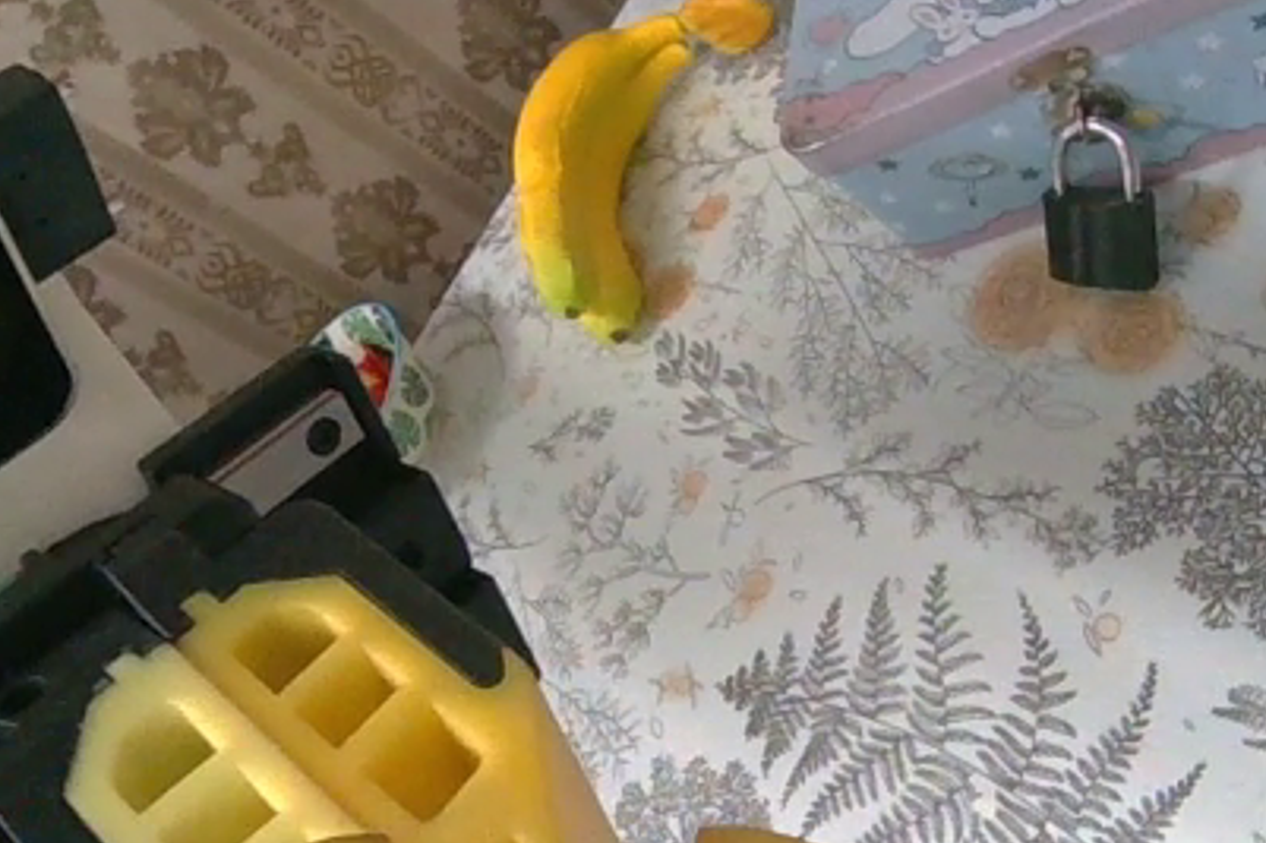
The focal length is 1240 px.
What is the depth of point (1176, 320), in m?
0.350
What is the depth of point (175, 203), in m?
0.699
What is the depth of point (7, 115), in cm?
13.6
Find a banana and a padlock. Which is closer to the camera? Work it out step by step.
Banana: pixel (588, 112), depth: about 56.9 cm
Padlock: pixel (1100, 228), depth: about 35.5 cm
Compare the depths: 35.5 < 56.9
Answer: padlock
